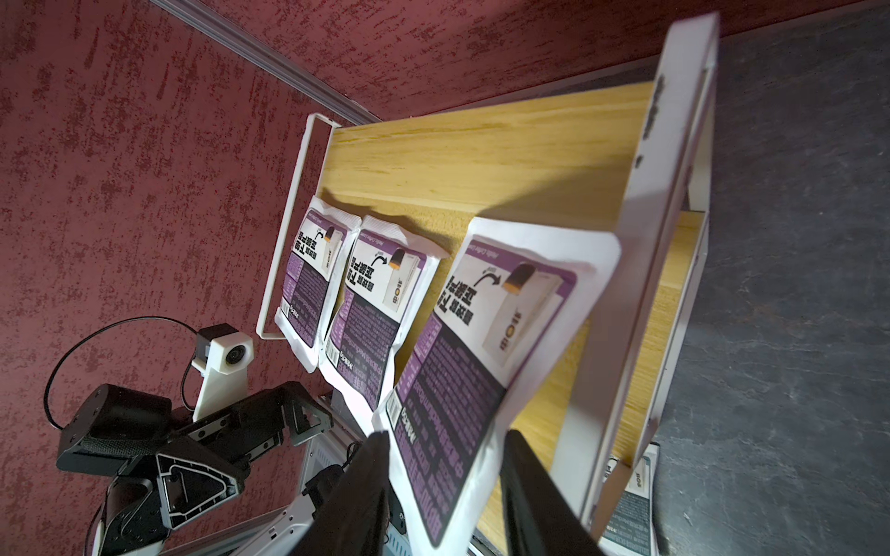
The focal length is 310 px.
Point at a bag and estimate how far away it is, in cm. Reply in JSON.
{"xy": [526, 282], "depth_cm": 10.5}
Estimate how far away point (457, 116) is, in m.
0.197
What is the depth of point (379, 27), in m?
0.524
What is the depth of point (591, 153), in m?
0.138
